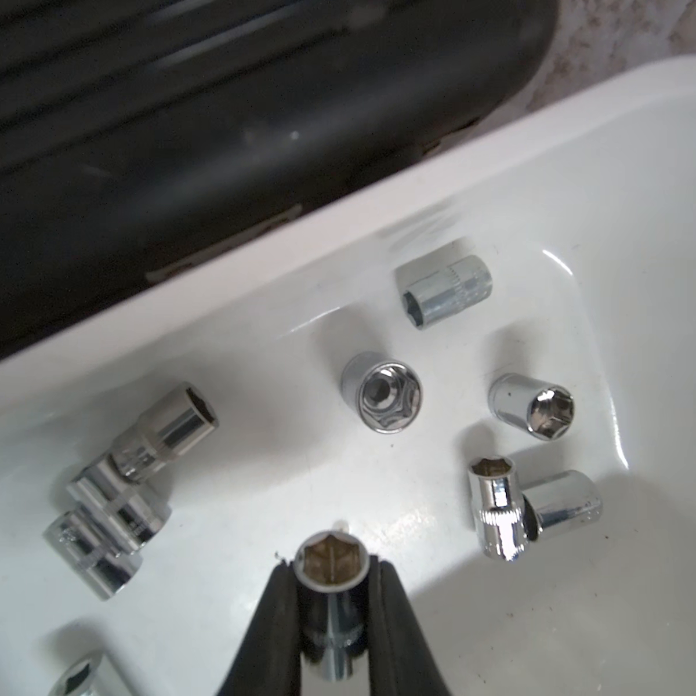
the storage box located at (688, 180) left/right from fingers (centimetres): right: 7.0
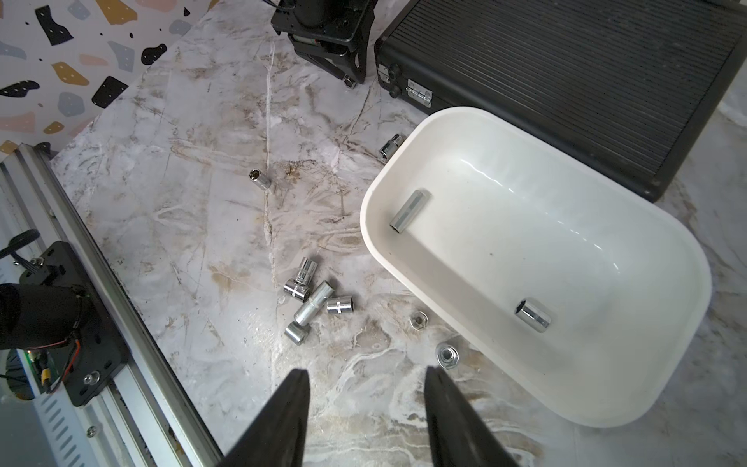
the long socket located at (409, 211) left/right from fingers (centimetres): right: 4.4
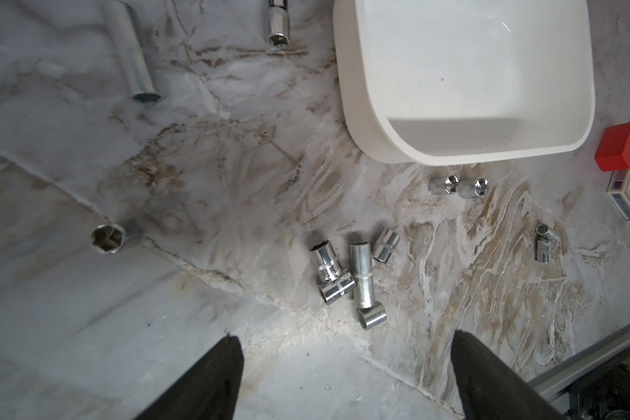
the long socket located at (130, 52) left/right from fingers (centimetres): left: 12.6
